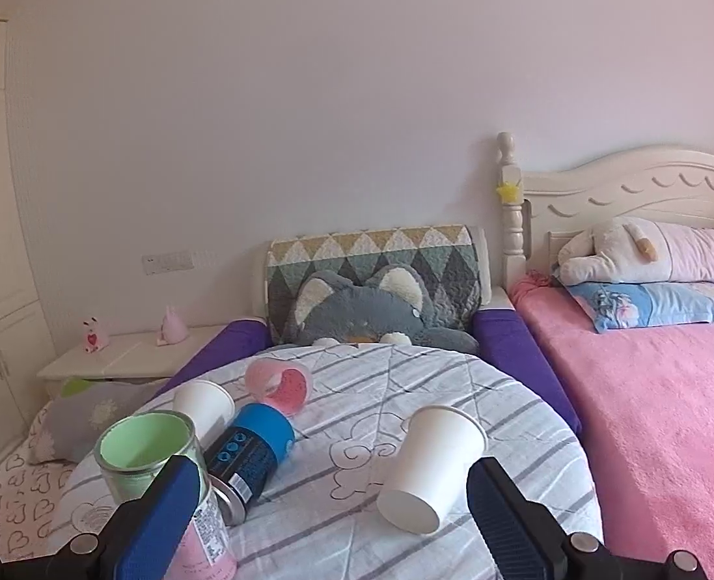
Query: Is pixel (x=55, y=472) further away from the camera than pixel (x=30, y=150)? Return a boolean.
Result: False
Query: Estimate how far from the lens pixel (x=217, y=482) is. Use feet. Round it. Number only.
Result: 1
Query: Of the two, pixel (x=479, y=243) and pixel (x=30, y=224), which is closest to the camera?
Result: pixel (x=479, y=243)
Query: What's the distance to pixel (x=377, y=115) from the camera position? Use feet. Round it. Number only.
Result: 4
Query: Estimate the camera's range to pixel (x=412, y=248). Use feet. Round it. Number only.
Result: 4
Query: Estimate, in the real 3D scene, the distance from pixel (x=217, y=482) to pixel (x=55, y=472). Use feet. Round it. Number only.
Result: 4
